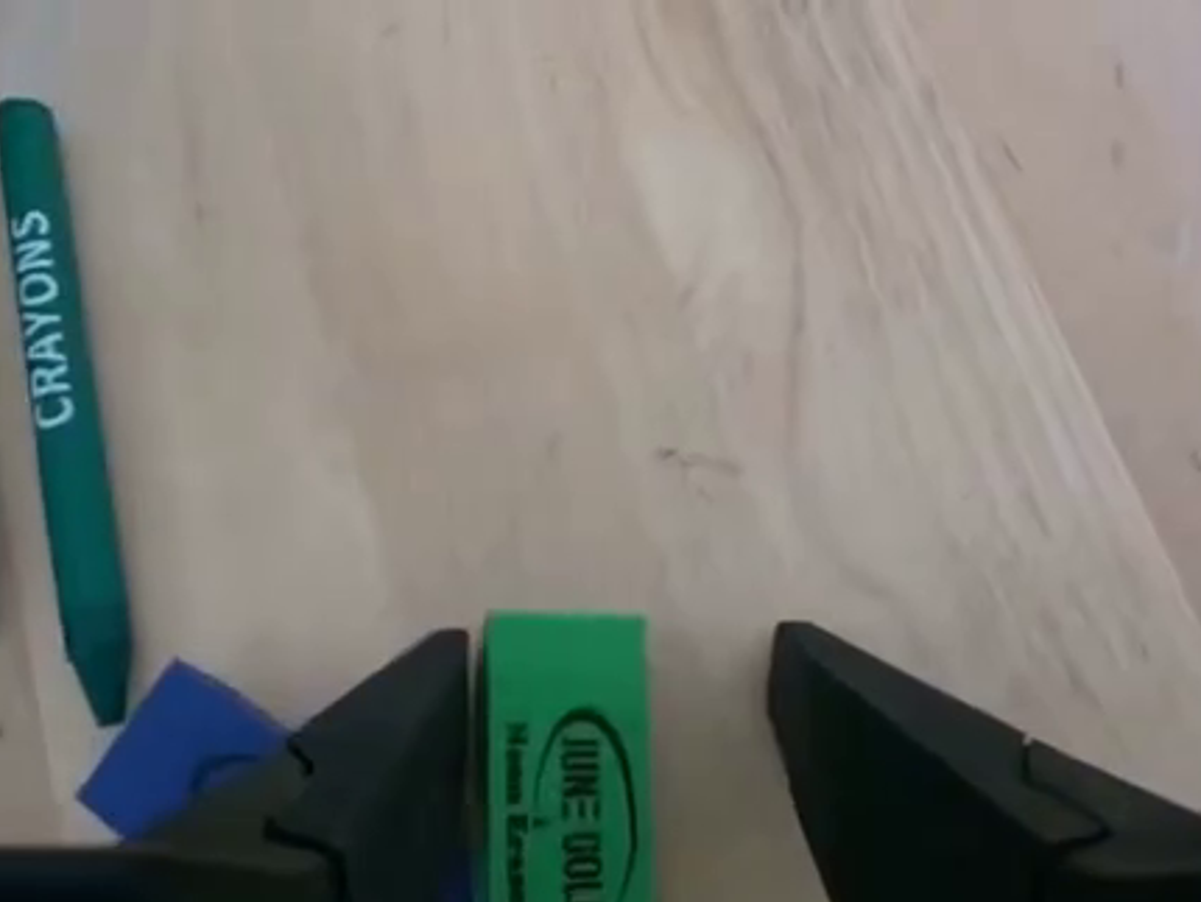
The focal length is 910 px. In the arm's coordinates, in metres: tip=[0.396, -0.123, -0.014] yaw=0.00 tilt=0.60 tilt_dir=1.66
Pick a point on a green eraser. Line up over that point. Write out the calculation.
Green eraser: at (562, 797)
Going straight down, the gripper lands at: (622, 662)
Error right in the picture ≈ -0.007 m
Error up in the picture ≈ -0.015 m
Picture right, in the arm's axes = (cos(yaw), sin(yaw)) = (cos(0.00), sin(0.00)) = (1.000, 0.000)
Picture up, in the arm's axes = (-sin(yaw), cos(yaw)) = (0.000, 1.000)
Move = error right × picture right + error up × picture up = -0.007 × (1.000, 0.000) + (-0.015) × (0.000, 1.000) = (-0.007, -0.015) m
Goal = tip + move = (0.396, -0.123) + (-0.007, -0.015) = (0.389, -0.138) m
Distance to move = √((-0.007)² + (-0.015)²) = 0.017 m
Lined up to begin with (within 0.02 m)? 0.017 < 0.02, so yes
